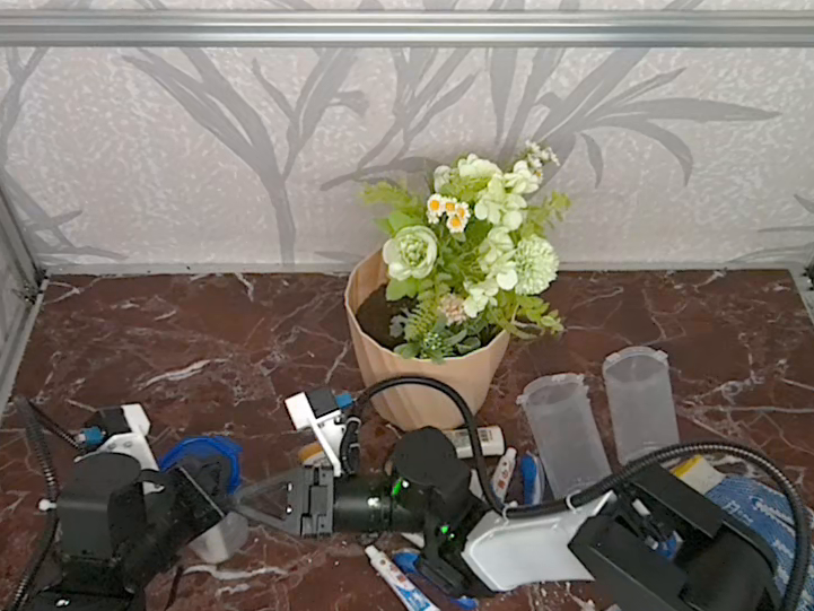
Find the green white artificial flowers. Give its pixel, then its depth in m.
(466, 263), 0.859 m
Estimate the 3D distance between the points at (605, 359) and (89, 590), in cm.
67.5
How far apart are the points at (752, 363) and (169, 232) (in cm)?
84.2
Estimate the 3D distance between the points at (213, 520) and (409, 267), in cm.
32.2
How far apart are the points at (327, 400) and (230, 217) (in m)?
0.484
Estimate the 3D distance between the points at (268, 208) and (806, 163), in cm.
75.0
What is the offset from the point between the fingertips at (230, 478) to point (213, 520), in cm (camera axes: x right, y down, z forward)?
0.6, 2.0, -10.8
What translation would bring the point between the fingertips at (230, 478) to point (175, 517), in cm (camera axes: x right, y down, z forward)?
-2.6, 1.6, -11.7
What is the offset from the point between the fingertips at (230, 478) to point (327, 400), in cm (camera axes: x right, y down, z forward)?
10.2, -8.2, -3.0
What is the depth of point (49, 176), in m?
1.143
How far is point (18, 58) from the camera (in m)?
1.007
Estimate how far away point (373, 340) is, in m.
0.913
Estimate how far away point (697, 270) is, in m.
1.239
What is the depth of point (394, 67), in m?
1.028
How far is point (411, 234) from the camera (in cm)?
87.5
